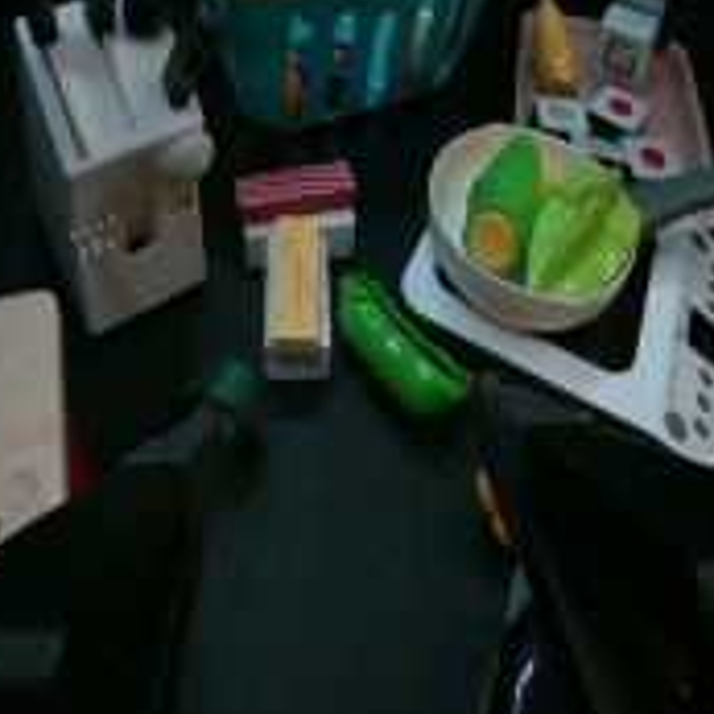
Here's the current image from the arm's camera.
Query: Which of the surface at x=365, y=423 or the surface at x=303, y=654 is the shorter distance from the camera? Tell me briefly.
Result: Going with the surface at x=303, y=654.
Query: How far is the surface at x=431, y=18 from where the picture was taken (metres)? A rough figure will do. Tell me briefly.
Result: 0.48 m from the camera.
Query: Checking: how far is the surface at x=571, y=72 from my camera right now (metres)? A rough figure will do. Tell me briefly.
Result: 0.52 m, roughly.
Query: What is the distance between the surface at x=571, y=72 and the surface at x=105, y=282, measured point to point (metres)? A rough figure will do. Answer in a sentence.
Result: They're about 0.38 m apart.
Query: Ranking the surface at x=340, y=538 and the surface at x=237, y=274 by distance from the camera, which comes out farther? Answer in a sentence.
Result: That's the surface at x=237, y=274.
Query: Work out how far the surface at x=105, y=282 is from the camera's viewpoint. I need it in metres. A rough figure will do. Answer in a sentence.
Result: The surface at x=105, y=282 sits about 0.37 m away.
